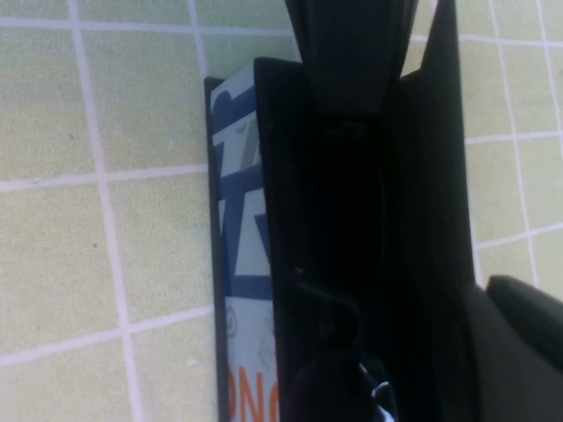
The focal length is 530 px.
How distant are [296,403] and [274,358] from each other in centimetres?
1.4

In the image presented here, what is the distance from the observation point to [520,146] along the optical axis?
259 millimetres

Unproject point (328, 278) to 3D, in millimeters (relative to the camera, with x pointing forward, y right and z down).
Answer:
(169, 15, 18)

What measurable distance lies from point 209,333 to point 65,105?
0.088 meters

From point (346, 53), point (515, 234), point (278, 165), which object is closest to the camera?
point (346, 53)

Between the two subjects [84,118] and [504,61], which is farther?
[504,61]

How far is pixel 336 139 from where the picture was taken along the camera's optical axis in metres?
0.178

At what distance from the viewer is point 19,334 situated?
158 mm

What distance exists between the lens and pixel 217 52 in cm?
19.7

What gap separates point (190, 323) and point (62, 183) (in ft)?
0.202

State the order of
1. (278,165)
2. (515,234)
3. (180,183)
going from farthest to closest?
(515,234)
(180,183)
(278,165)

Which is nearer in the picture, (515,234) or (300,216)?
(300,216)

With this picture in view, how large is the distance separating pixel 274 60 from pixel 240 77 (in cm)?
1.3

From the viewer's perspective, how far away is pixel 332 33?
138mm

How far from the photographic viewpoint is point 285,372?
0.156 meters

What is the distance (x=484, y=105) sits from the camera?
25.0 centimetres

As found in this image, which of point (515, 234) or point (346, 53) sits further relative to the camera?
point (515, 234)

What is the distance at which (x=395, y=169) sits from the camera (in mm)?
179

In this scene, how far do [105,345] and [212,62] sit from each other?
10.5 cm

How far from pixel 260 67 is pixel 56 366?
0.361 ft

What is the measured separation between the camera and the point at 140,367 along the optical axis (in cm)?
17.4

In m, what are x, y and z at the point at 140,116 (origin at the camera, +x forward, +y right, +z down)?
(0.180, -0.047, -0.036)

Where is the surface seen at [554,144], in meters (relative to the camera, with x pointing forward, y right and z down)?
(0.271, 0.138, -0.039)
